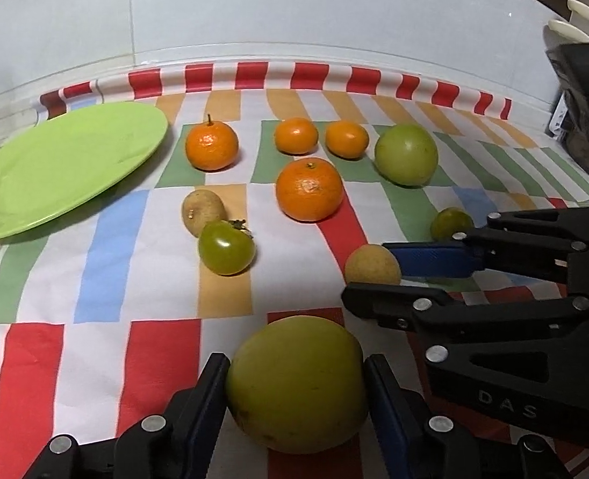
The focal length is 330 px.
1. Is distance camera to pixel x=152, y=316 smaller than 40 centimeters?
Yes
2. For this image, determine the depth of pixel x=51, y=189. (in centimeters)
21.6 centimeters
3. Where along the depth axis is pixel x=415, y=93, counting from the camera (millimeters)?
427 millimeters
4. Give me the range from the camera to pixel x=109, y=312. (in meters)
0.146 meters
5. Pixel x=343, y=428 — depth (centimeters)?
8.8 centimeters
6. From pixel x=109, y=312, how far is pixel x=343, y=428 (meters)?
0.125 meters
